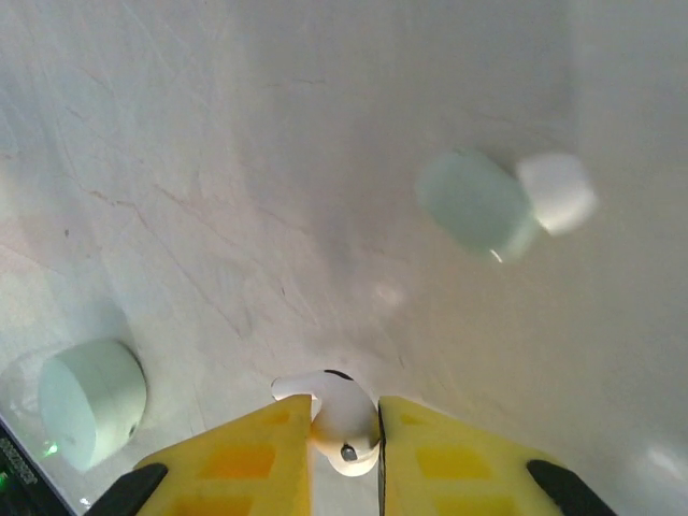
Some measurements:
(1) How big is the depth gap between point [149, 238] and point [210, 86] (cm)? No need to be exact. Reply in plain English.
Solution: My estimate is 3 cm.
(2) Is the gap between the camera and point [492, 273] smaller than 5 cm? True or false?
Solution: false
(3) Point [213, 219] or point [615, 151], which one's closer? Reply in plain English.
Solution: I'd say point [615, 151].
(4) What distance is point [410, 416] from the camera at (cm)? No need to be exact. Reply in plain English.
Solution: About 8 cm from the camera.
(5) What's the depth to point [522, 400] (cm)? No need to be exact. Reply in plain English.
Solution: Looks like 9 cm.
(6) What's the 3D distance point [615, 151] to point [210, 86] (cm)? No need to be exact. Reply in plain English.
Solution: Around 9 cm.
